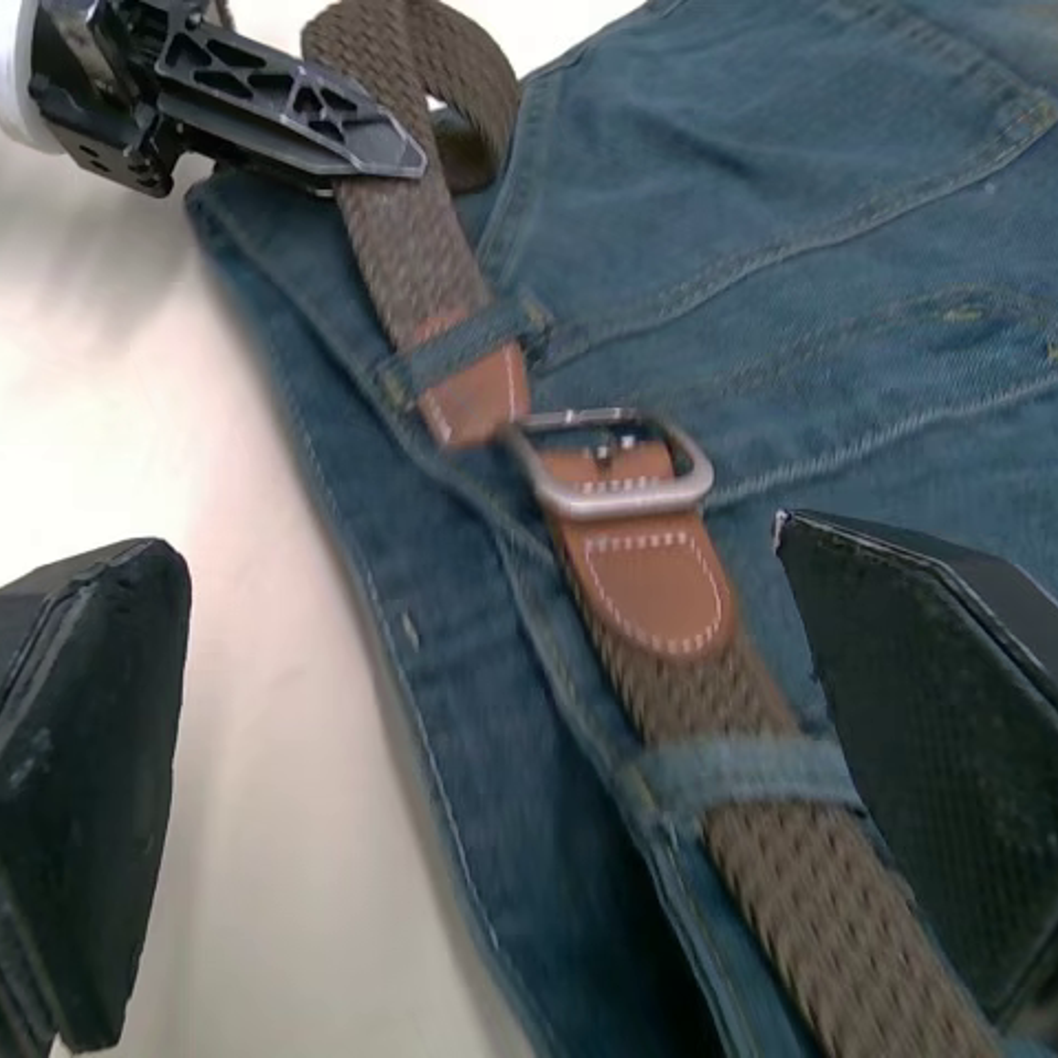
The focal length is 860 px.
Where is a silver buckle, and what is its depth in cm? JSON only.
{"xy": [660, 497], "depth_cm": 17.3}
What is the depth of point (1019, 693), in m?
0.062
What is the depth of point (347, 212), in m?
0.229
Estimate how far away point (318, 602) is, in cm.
19.3
